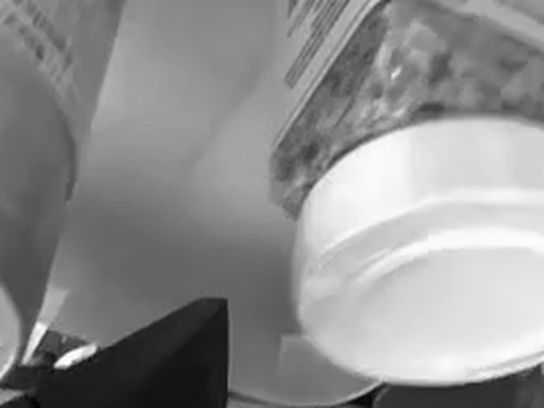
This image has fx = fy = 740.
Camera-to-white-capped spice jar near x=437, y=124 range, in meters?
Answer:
Somewhere near 0.096m.
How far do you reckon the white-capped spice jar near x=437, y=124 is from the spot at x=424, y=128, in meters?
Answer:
0.002m or so.
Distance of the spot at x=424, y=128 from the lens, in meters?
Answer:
0.096m from the camera.
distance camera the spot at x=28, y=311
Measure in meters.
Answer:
About 0.096m.
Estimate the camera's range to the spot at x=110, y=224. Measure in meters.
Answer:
Around 0.239m.
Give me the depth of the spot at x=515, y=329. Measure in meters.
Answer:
0.109m, roughly.
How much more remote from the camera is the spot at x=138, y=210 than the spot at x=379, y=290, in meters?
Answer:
by 0.140m
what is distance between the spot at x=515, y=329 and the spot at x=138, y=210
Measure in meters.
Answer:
That's roughly 0.156m.
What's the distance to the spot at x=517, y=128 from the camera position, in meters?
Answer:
0.095m from the camera.
